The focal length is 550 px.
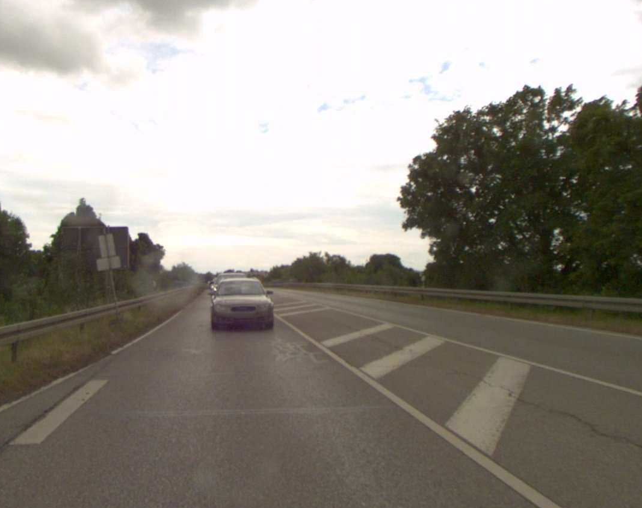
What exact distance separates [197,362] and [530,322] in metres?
10.9

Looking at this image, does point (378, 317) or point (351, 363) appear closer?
point (351, 363)

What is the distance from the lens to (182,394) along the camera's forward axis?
7.36 metres

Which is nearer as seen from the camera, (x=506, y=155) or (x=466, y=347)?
(x=466, y=347)

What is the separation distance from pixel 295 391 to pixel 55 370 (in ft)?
13.0

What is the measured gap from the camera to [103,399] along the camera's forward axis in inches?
276

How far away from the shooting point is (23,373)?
8005 millimetres

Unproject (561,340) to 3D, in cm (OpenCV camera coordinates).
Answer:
(509, 196, 1330)

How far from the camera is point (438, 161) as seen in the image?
27.2 meters

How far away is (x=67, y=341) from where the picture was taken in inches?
426

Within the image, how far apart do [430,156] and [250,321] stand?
694 inches

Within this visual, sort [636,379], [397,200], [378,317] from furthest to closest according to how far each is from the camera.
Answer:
1. [397,200]
2. [378,317]
3. [636,379]

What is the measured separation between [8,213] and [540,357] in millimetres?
43757

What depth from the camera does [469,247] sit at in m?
27.5

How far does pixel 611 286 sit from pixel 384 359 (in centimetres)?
1382

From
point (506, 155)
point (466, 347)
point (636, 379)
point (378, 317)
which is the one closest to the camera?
point (636, 379)

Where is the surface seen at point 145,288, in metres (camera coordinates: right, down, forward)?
(-10.47, 2.04, 30.63)

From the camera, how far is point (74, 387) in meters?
7.75

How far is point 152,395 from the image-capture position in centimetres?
726

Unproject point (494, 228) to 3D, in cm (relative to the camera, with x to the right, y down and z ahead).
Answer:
(759, -112, 2746)

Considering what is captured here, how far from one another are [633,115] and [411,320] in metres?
11.1

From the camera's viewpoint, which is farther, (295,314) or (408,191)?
(408,191)

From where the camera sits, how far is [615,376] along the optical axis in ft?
29.5
